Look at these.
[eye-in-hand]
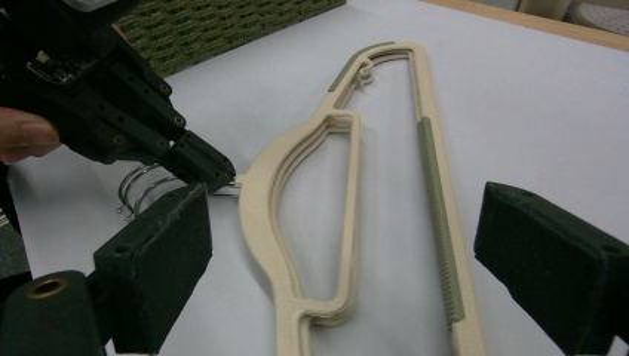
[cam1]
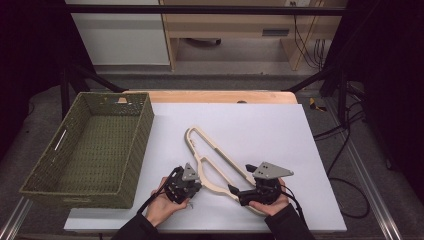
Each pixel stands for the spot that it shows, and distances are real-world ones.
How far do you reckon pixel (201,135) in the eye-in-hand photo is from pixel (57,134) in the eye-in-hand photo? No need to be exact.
approx. 113 mm
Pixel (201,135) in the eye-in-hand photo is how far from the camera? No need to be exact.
approx. 269 mm
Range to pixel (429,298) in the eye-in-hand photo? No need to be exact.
approx. 163 mm
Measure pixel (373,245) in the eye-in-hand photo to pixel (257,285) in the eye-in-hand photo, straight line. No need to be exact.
approx. 69 mm
